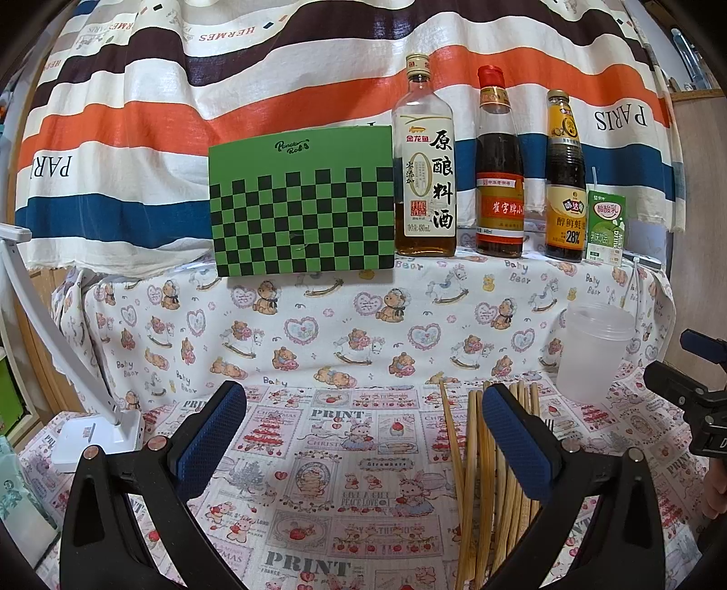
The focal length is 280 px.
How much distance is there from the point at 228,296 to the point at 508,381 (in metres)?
0.339

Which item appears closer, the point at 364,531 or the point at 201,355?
the point at 364,531

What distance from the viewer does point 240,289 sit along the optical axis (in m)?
0.272

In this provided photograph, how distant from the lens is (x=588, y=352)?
219 mm

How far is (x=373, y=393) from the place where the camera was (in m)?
0.302

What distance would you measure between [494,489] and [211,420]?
0.655 feet

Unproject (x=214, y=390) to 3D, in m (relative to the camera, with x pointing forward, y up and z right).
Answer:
(0.306, -0.110, -0.187)

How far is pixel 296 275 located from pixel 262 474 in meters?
0.187

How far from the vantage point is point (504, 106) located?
9.60 inches

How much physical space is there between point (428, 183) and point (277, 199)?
155 millimetres

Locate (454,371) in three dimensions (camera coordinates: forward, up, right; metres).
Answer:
(0.311, -0.081, 0.110)

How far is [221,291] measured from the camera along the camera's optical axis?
27.1 centimetres

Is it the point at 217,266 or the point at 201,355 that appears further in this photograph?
the point at 201,355

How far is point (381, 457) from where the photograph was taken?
0.209 meters

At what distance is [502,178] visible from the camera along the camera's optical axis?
0.267 meters

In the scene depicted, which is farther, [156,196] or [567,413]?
[156,196]

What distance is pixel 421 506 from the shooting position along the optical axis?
157 millimetres
